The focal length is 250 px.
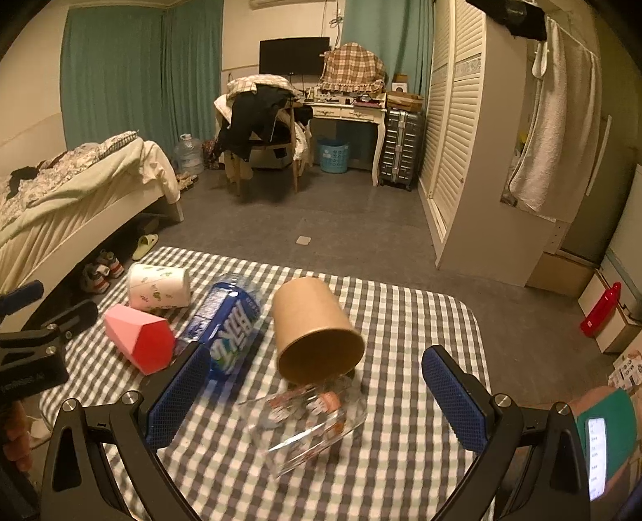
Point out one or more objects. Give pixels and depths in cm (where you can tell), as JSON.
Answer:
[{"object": "glass cup", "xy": [307, 423]}, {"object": "checkered table", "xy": [416, 468], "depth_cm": 16.5}]

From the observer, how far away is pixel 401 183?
2.159 m

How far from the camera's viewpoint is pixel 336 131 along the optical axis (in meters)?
2.336

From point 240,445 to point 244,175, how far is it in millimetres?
1960

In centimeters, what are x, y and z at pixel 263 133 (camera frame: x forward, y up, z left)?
(137.5, 77.1, 34.2)

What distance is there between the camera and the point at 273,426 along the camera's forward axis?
0.149m

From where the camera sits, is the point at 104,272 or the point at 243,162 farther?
the point at 243,162

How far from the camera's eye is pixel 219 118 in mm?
1573

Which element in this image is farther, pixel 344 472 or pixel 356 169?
pixel 356 169

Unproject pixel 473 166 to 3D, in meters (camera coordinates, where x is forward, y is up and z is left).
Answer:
(0.889, 0.407, -0.649)

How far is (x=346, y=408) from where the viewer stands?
176 mm

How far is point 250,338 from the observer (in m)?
0.284

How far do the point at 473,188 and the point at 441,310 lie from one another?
0.881 meters

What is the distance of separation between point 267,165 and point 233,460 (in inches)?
95.27

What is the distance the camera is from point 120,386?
0.200 meters

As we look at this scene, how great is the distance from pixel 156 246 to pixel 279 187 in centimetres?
111.2

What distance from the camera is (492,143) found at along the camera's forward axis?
2.629 ft

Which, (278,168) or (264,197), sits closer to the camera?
(264,197)
